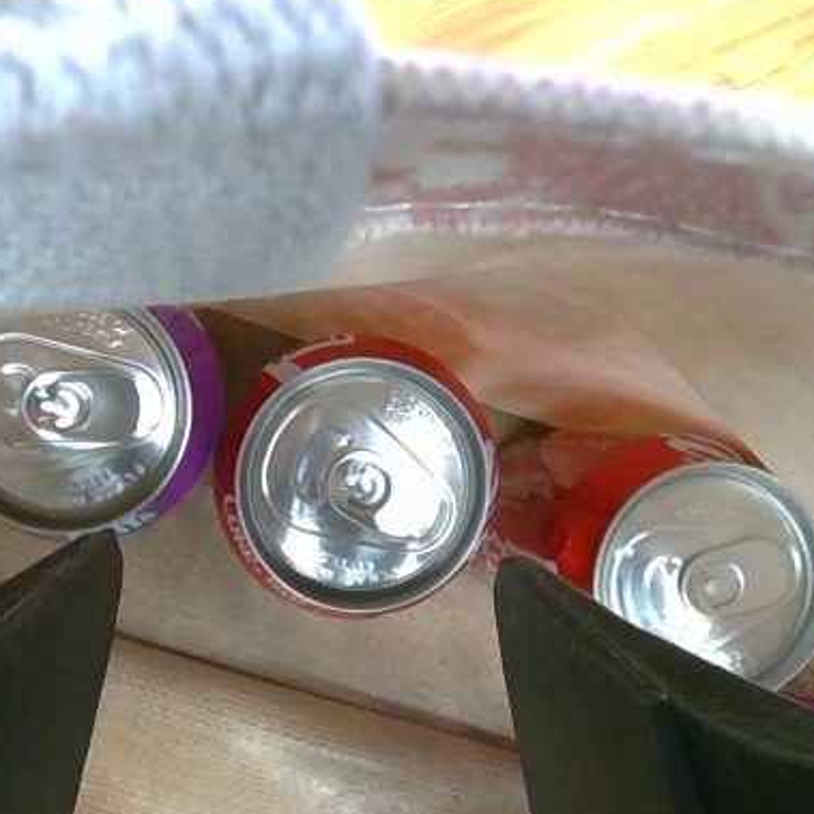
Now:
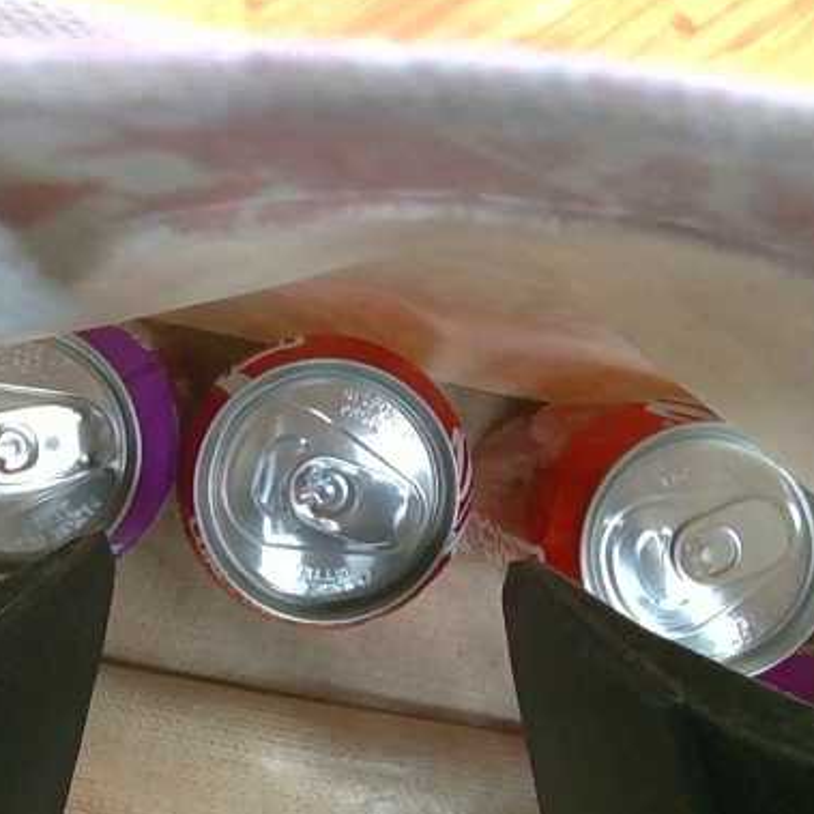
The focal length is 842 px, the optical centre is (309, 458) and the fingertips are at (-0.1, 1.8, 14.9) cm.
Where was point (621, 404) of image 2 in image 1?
[641, 437]
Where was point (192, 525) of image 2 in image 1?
[226, 502]
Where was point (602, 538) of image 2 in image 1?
[615, 561]
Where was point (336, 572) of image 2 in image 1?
[361, 563]
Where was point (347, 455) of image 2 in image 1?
[387, 453]
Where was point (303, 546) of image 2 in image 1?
[330, 535]
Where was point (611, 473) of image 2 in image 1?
[630, 501]
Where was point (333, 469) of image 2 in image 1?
[373, 464]
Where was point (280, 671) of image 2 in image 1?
[267, 658]
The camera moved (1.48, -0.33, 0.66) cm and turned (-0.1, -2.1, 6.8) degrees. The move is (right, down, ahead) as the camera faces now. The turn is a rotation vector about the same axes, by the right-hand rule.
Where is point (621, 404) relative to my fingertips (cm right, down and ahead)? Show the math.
Same point in image 1: (641, 437)
Lens distortion: small
Without the rotation = (641, 437) rotated by (0.1, 2.1, -6.8) degrees = (672, 394)
Disparity in x = 672 − 621 = 51 px
Pixels from centre = 672 − 309 = 363 px
Depth = (focal length × move right − pixels from centre × move ahead) / disparity = (842 × 1.48 − 363 × 0.66) / 51 = (1246.16 − 239.58) / 51 = 1006.58 / 51 = 19.7 cm
Right of the camera = (x − centre x) × depth / focal length = (621 − 309) × 19.7 / 842 = 7.3 cm
Down from the camera = (y − centre y) × depth / focal length = (404 − 458) × 19.7 / 842 = -1.3 cm
Offset = (right, down, depth) − fingertips = (7.3, -1.3, 19.7) − (-0.1, 1.8, 14.9) = (7.4, -3.1, 4.8) cm
Between the fingers? no
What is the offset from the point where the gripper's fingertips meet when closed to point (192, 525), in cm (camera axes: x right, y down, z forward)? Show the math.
Same point in image 1: (226, 502)
Lens distortion: small
Without the rotation = (226, 502) rotated by (0.1, 2.1, -6.8) degrees = (263, 508)
Disparity in x = 263 − 192 = 71 px
Pixels from centre = 263 − 309 = -46 px
Depth = (focal length × move right − pixels from centre × move ahead) / disparity = (842 × 1.48 − (-46) × 0.66) / 71 = (1246.16 − (-30.36)) / 71 = 1276.52 / 71 = 18.0 cm
Right of the camera = (x − centre x) × depth / focal length = (192 − 309) × 18.0 / 842 = -2.5 cm
Down from the camera = (y − centre y) × depth / focal length = (525 − 458) × 18.0 / 842 = 1.4 cm
Offset = (right, down, depth) − fingertips = (-2.5, 1.4, 18.0) − (-0.1, 1.8, 14.9) = (-2.4, -0.4, 3.1) cm
Between the fingers? no
